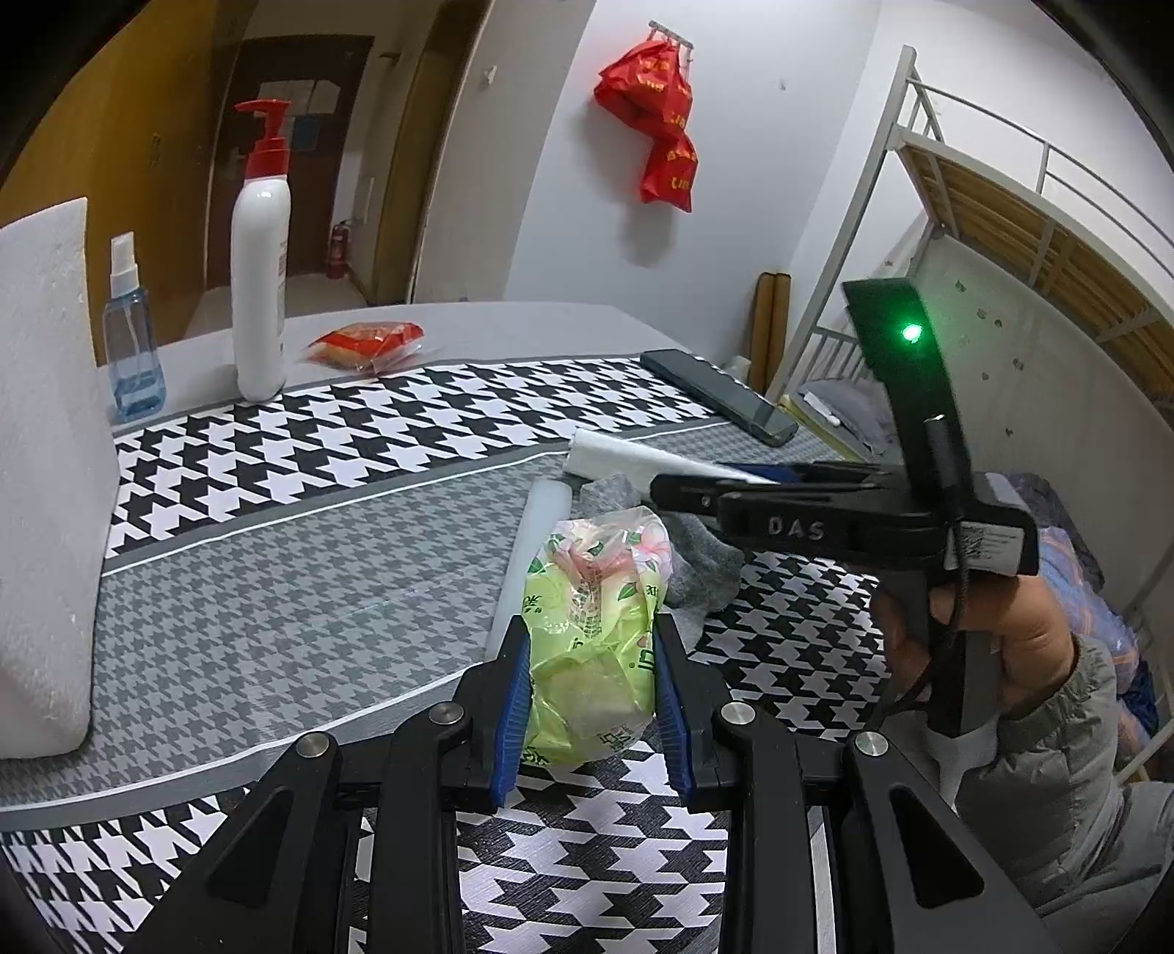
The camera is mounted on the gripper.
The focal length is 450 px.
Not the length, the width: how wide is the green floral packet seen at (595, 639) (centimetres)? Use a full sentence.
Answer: The green floral packet seen at (595, 639) has a width of 3.1 centimetres.
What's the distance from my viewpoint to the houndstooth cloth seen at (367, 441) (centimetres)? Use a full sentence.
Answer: The houndstooth cloth seen at (367, 441) sits 23.6 centimetres from the camera.
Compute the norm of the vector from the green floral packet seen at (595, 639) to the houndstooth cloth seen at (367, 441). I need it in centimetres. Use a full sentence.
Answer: The estimated distance from the houndstooth cloth seen at (367, 441) to the green floral packet seen at (595, 639) is 19.6 centimetres.
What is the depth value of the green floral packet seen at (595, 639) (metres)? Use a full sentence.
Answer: The green floral packet seen at (595, 639) is at a depth of 0.106 metres.
